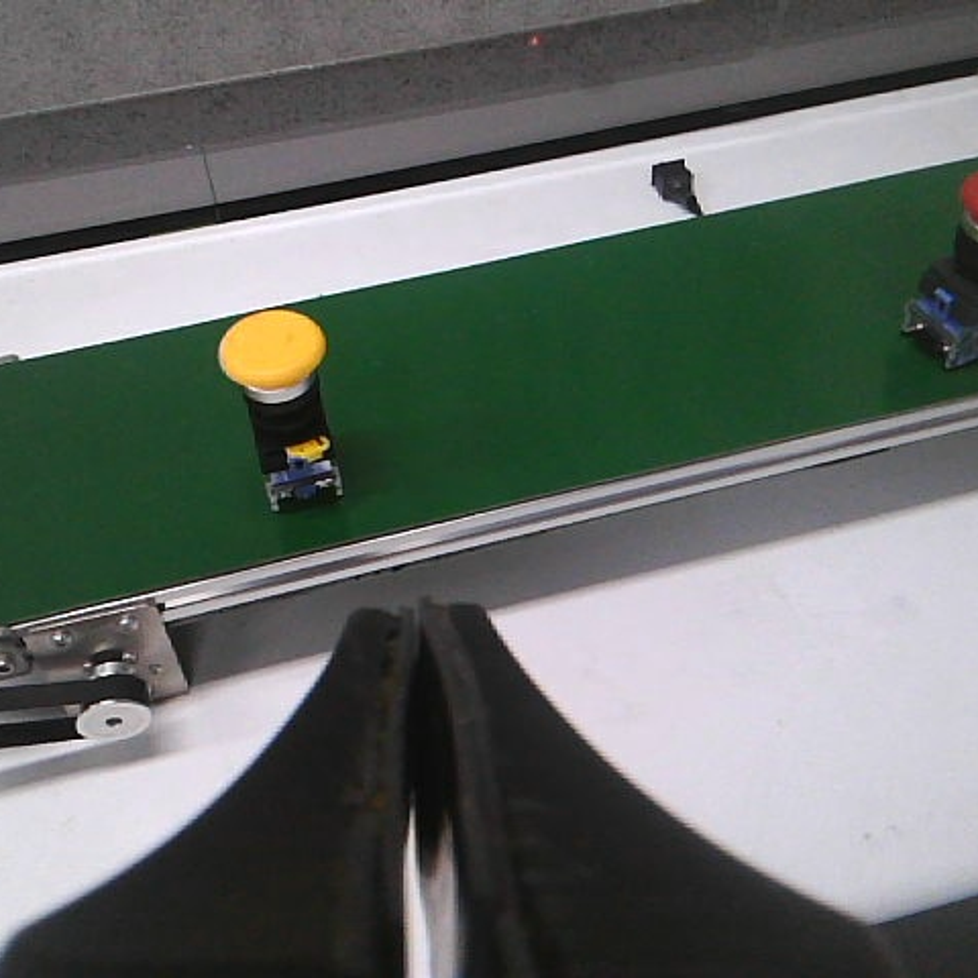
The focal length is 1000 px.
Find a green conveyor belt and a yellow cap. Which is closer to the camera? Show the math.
Green conveyor belt: at (27, 490), depth ≈ 41.5 cm
Yellow cap: at (272, 347), depth ≈ 34.8 cm
Comparison: 34.8 < 41.5
Closer: yellow cap
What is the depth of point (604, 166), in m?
0.661
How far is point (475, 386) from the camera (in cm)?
43.6
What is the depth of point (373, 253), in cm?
61.6
